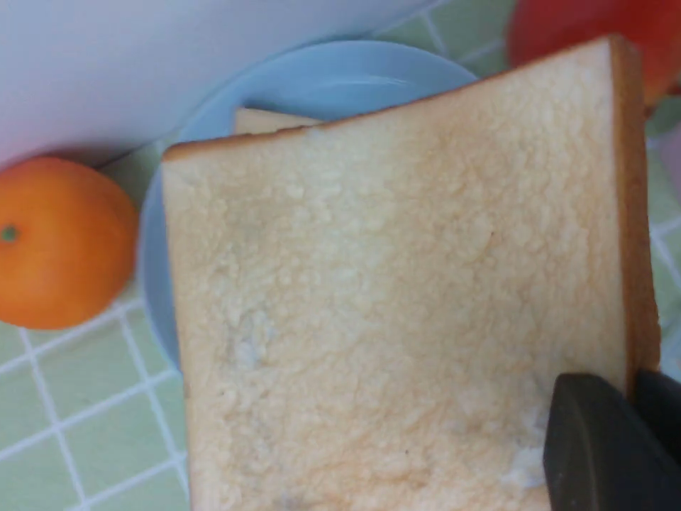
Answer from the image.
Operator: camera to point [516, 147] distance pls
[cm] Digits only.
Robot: 12.6
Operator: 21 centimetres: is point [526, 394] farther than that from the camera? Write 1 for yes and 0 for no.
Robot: 0
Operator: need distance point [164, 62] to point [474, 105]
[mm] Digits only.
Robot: 184
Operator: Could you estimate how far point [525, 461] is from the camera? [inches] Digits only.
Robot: 4.8
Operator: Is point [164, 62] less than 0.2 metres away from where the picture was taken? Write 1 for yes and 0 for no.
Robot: 0
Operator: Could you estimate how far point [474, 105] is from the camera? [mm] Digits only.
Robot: 129
